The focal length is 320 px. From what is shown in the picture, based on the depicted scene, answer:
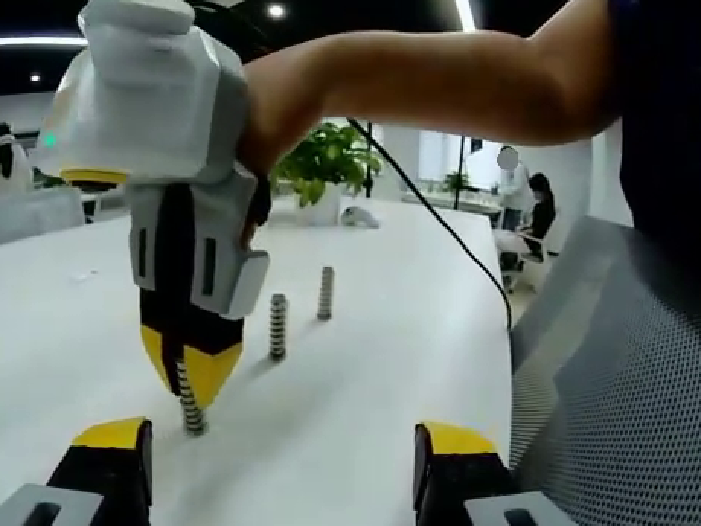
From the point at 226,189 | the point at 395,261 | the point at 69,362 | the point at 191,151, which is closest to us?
the point at 191,151

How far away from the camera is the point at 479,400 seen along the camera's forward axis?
0.232 m

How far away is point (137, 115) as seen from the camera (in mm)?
78

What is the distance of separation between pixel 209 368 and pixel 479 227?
123.2cm

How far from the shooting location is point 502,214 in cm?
395.7

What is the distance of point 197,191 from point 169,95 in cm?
5.1

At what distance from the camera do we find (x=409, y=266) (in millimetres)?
595

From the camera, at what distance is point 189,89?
0.293 feet

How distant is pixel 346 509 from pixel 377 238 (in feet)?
2.386

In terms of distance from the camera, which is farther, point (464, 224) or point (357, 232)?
point (464, 224)

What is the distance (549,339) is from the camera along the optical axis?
297mm

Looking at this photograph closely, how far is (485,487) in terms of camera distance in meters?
0.070

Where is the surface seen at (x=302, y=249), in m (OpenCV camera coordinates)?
(-0.098, -0.028, 0.653)

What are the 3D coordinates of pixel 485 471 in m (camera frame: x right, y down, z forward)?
(0.045, 0.062, 0.078)

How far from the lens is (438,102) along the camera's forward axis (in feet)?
0.591

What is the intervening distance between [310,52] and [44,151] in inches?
5.42

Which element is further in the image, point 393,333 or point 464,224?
point 464,224

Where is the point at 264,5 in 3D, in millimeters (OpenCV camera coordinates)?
(-786, -2909, 2660)

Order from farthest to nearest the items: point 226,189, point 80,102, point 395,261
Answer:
point 395,261, point 226,189, point 80,102

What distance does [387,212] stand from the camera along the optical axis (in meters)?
1.397

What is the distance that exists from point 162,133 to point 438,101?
16.0 centimetres

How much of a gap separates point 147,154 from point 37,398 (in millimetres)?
226

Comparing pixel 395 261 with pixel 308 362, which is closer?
pixel 308 362
